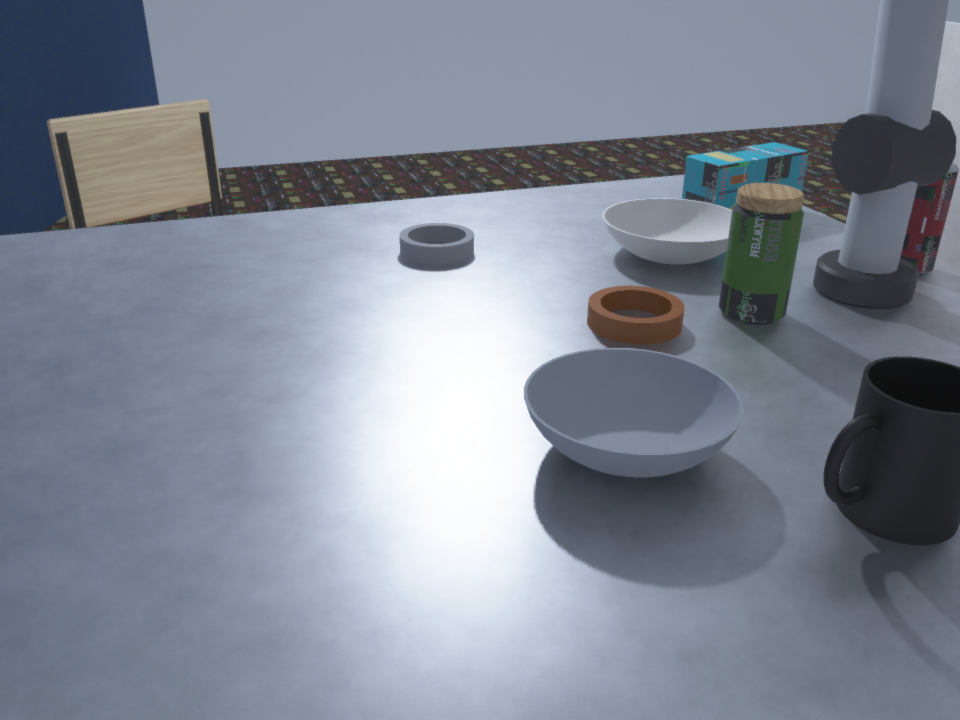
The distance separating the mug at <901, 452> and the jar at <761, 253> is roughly 355 millimeters.
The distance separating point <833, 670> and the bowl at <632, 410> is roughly 295 millimeters.
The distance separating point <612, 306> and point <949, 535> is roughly 435 millimeters.
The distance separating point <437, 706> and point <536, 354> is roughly 441 millimeters.
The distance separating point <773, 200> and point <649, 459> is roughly 382 millimeters.
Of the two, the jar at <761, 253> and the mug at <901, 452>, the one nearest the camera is the mug.
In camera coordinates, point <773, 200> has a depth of 863 millimeters.
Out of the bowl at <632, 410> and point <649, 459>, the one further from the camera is the bowl at <632, 410>.
